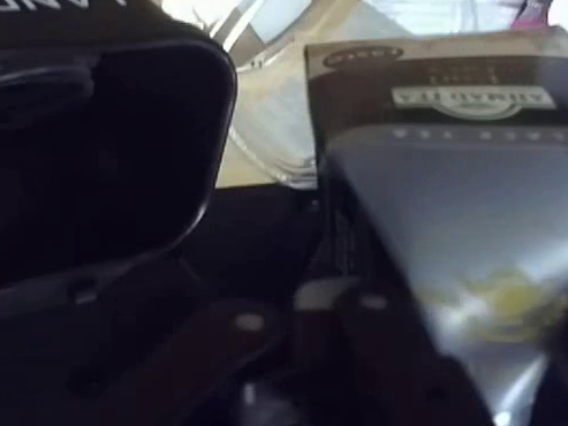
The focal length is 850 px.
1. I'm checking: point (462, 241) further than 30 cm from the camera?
no
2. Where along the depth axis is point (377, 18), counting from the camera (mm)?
approximately 593 mm
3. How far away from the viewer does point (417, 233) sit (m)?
approximately 0.138 m
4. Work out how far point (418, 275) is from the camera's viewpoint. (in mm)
approximately 138 mm
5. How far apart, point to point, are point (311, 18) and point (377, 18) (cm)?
approximately 4.9 cm
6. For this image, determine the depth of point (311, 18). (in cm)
approximately 57.9 cm
